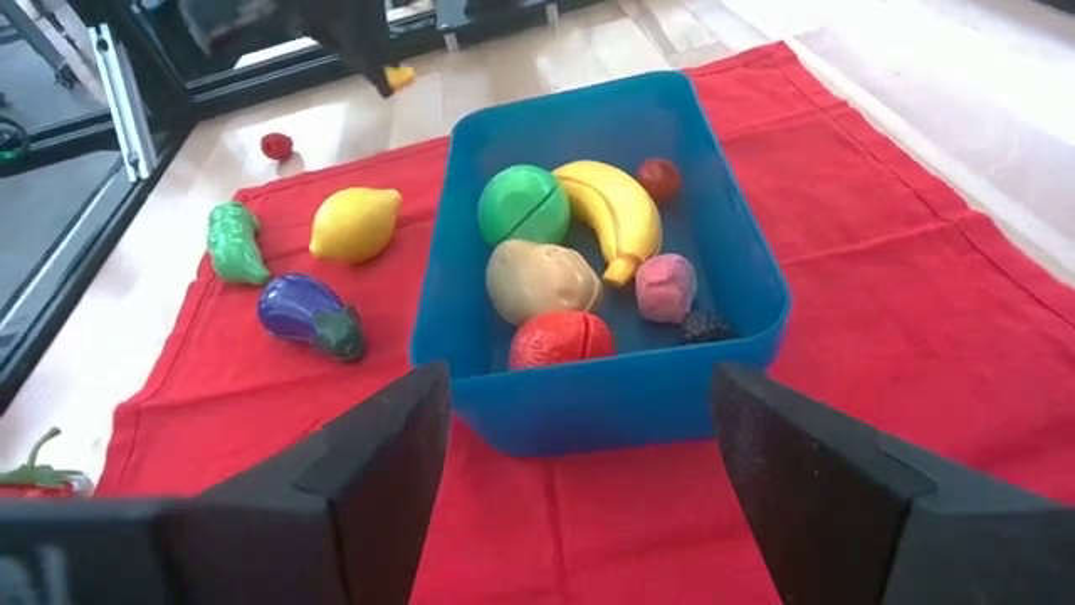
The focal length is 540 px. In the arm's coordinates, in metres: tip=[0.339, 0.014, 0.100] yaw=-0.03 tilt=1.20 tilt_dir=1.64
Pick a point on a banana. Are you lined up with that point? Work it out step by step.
Banana: pixel (613, 207)
Where the gripper would land if lowered straight down: (644, 585)
Error right in the image ≈ 0.012 m (measured parallel to the ground, though from here the point appears left of the landing spot)
Error up in the image ≈ 0.166 m
Image right, in the arm's axes = (cos(yaw), sin(yaw)) = (cos(-0.03), sin(-0.03)) = (1.000, -0.030)
Image up, in the arm's axes = (-sin(yaw), cos(yaw)) = (0.030, 1.000)
Move = error right × image right + error up × image up = 0.012 × (1.000, -0.030) + 0.166 × (0.030, 1.000) = (0.017, 0.166) m
Goal = tip + move = (0.339, 0.014) + (0.017, 0.166) = (0.356, 0.180) m
Distance to move = √(0.017² + 0.166²) = 0.167 m
Lined up (within 0.02 m)? 0.167 ≥ 0.02, so no
